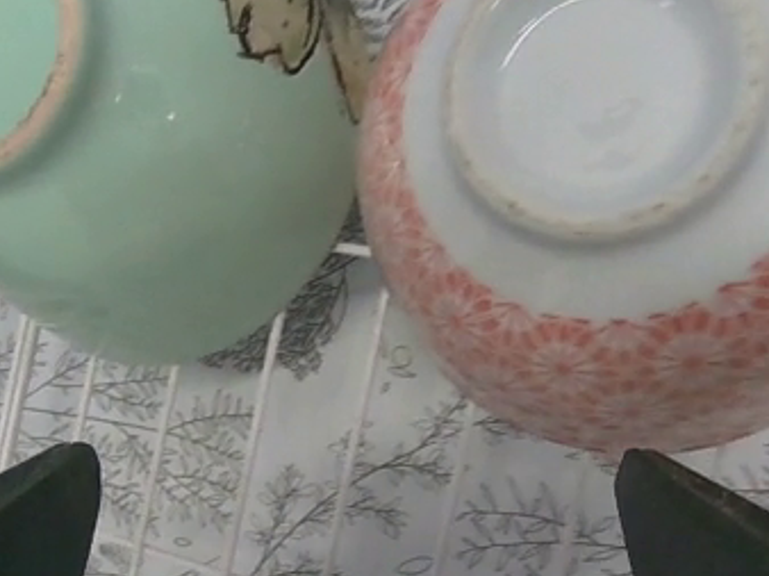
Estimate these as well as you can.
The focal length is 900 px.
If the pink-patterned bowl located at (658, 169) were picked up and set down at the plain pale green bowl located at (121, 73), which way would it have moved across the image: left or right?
left

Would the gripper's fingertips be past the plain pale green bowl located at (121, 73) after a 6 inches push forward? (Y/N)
Y

